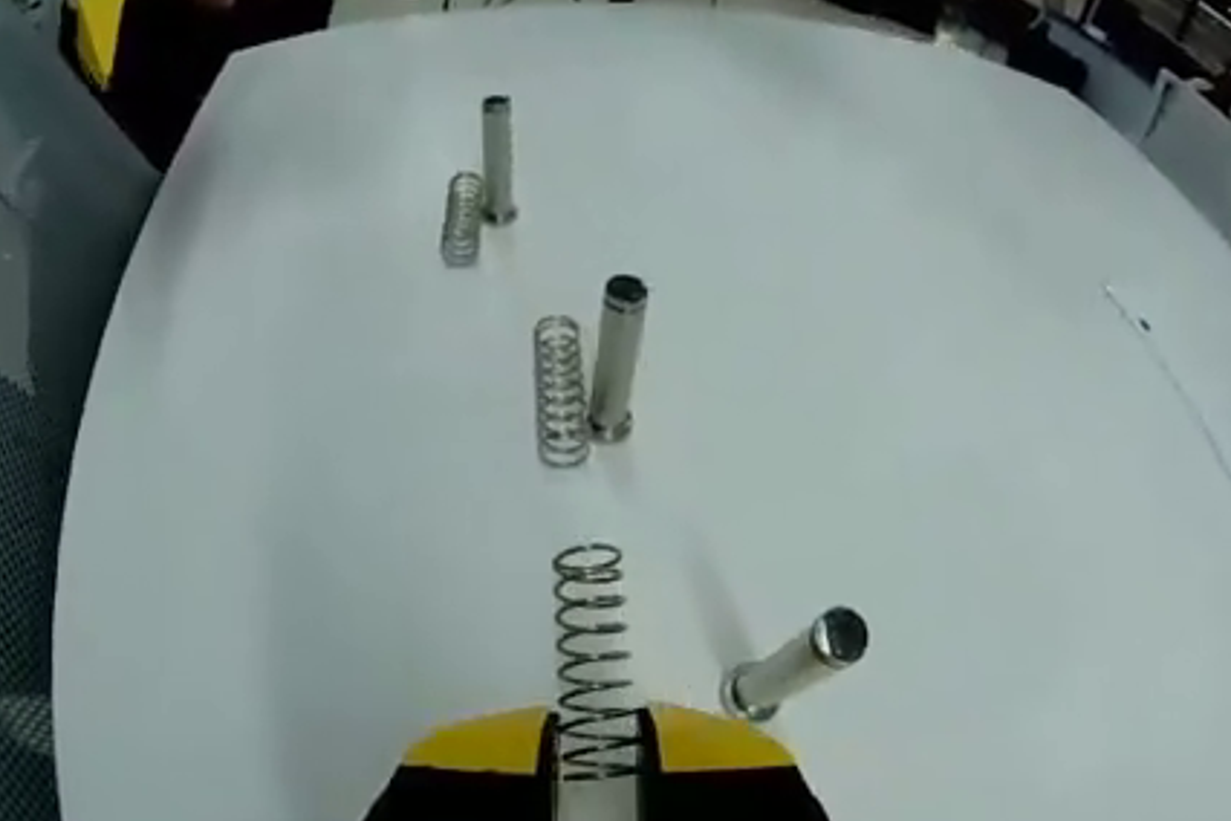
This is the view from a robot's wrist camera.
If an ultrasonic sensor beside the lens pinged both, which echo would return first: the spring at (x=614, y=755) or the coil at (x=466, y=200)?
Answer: The spring.
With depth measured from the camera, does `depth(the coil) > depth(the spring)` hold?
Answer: Yes.
